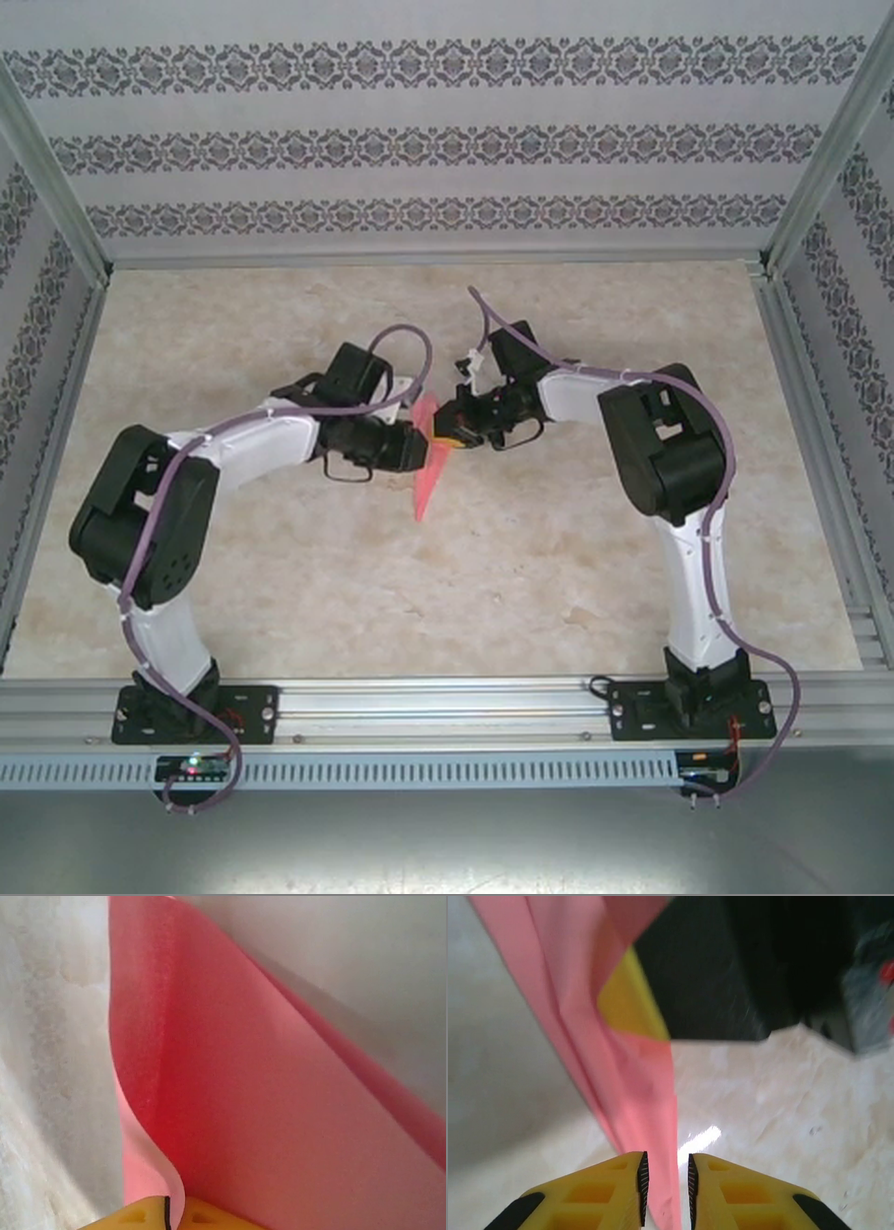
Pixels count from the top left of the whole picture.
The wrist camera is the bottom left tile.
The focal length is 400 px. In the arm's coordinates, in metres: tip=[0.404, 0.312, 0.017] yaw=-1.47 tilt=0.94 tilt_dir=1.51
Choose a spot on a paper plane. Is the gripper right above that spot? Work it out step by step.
Paper plane: at (250, 1104)
Going straight down, the gripper lands at: (187, 1210)
Offset right in the image ≈ 0.019 m
Offset up in the image ≈ 0.034 m
Image right, in the arm's axes = (cos(yaw), sin(yaw)) = (cos(-1.47), sin(-1.47)) = (0.101, -0.995)
Image up, in the arm's axes = (-sin(yaw), cos(yaw)) = (0.995, 0.101)
Move = offset right × image right + offset up × image up = 0.019 × (0.101, -0.995) + 0.034 × (0.995, 0.101) = (0.036, -0.015) m
New position = tip + move = (0.404, 0.312) + (0.036, -0.015) = (0.440, 0.297) m
Length of the move = √(0.036² + (-0.015)²) = 0.039 m
Lined up (within 0.02 m)? 0.039 ≥ 0.02, so no
